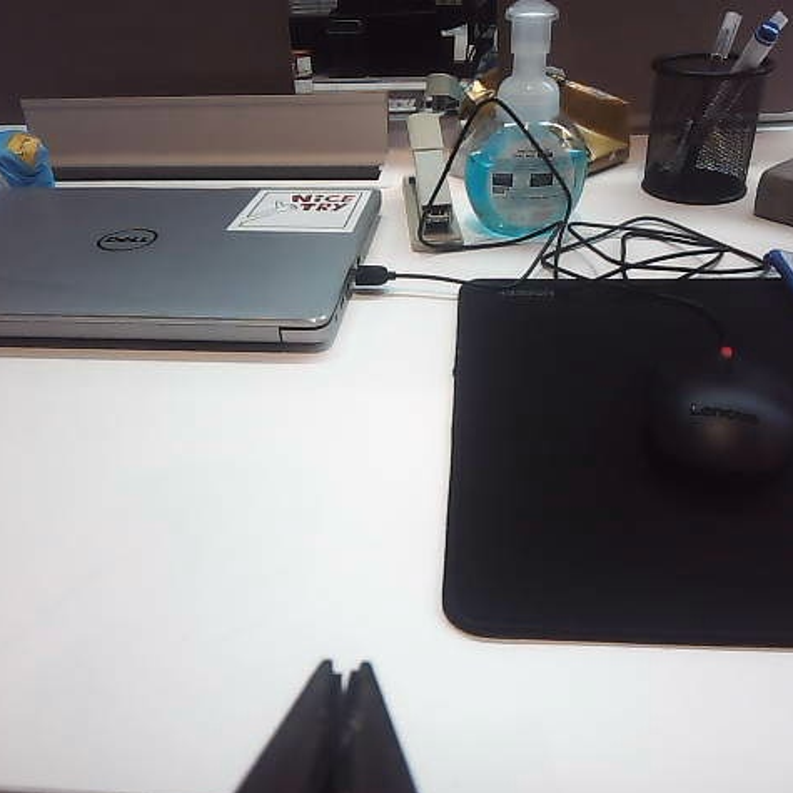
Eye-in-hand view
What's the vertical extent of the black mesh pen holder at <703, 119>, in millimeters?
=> 95
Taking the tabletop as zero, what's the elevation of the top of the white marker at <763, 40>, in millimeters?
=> 129
